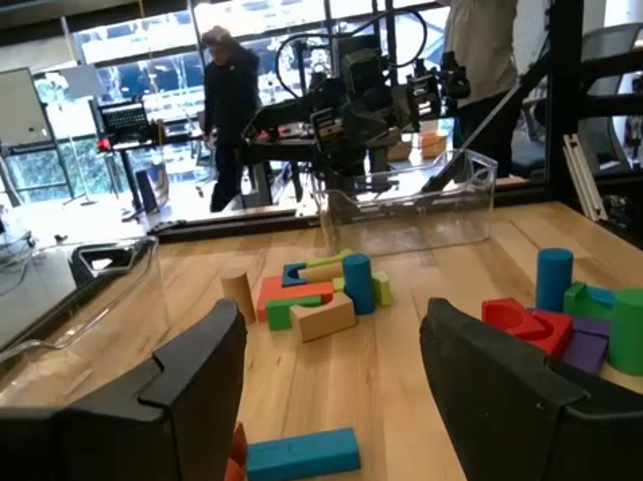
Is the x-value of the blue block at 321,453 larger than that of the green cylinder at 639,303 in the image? no
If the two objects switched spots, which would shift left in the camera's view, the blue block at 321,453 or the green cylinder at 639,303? the green cylinder
